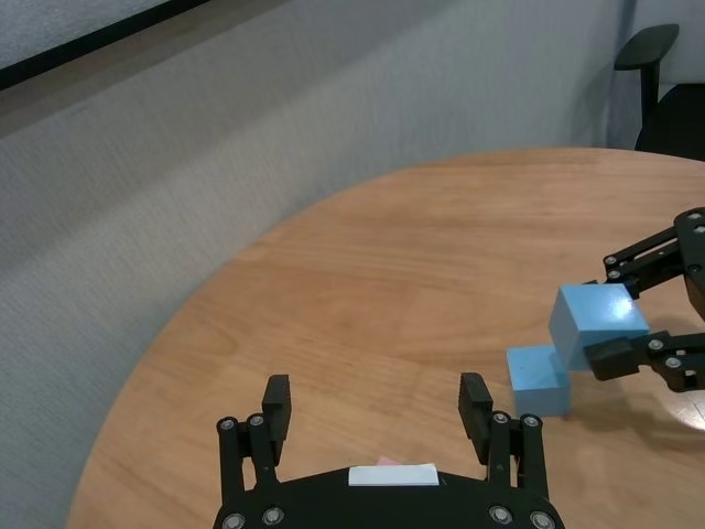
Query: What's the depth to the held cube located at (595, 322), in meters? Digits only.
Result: 0.193
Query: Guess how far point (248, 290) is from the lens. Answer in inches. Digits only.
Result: 17.6
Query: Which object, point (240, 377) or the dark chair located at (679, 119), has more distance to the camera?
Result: dark chair located at (679, 119)
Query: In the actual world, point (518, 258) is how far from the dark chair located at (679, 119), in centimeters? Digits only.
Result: 94.5
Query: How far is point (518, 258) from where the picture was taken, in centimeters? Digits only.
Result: 36.3
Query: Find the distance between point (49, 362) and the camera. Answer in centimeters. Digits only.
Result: 40.0
